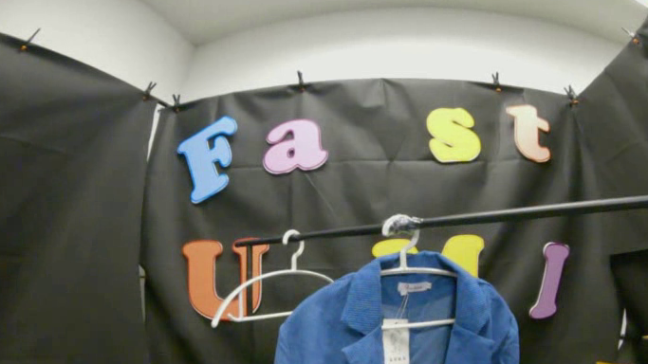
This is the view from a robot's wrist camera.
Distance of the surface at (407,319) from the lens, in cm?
40 cm.
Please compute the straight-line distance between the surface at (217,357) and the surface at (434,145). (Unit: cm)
104 cm.
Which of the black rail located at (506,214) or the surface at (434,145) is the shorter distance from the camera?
The black rail located at (506,214).
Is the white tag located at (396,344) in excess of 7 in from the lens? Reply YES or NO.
YES.
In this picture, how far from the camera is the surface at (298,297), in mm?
810 mm.
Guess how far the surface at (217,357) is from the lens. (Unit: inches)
30 in.
